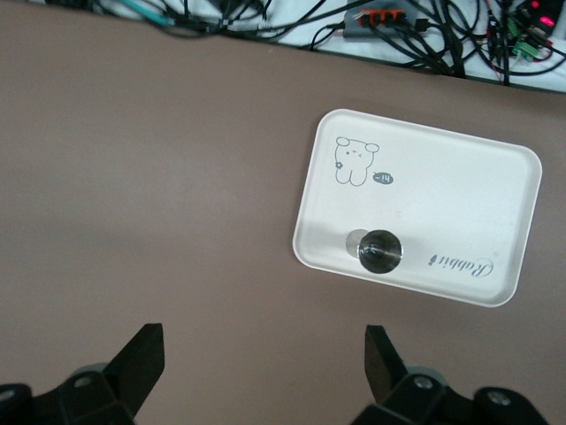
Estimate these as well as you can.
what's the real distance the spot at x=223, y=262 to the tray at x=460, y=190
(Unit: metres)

0.346 m

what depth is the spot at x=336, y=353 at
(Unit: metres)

0.482 m

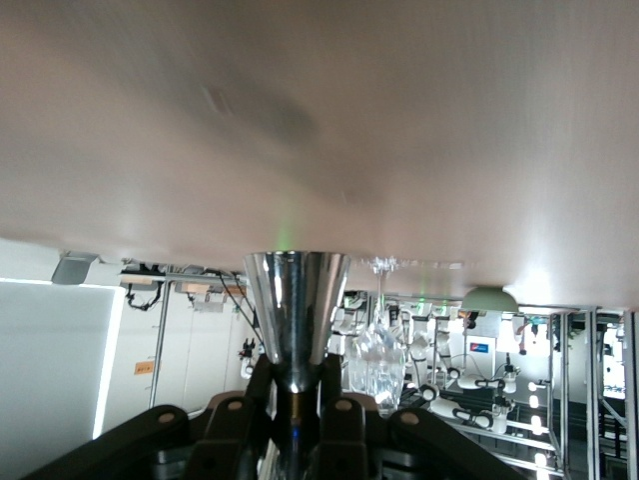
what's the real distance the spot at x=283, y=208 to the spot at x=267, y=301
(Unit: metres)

0.143 m

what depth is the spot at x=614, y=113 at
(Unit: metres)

0.112 m

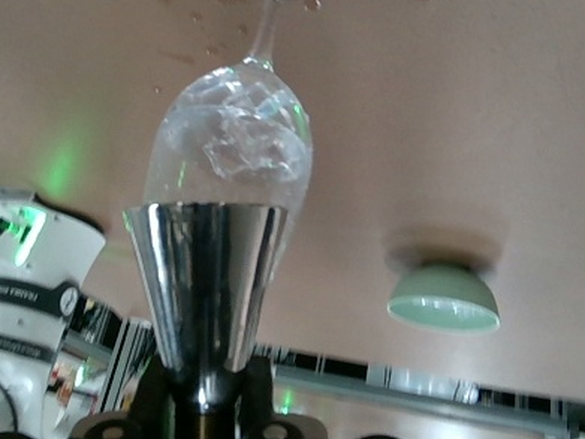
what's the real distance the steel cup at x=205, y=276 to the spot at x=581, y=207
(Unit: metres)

0.499 m

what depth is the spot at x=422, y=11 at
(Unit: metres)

0.360 m

